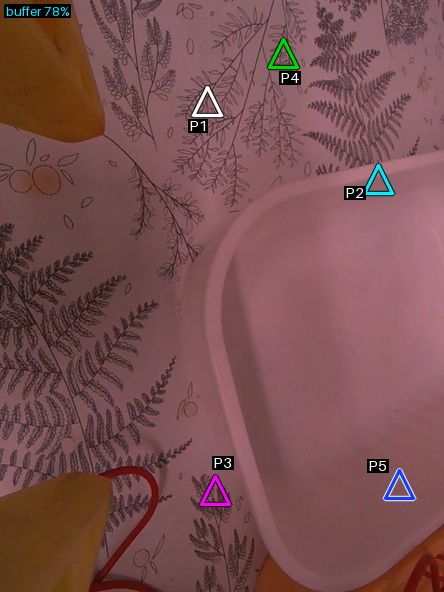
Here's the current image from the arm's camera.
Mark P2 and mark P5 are 15.1 cm apart.
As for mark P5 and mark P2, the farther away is mark P5.
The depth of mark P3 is 18.7 cm.
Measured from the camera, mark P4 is 20.5 cm away.
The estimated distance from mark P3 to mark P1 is 20.3 cm.
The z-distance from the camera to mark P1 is 18.5 cm.
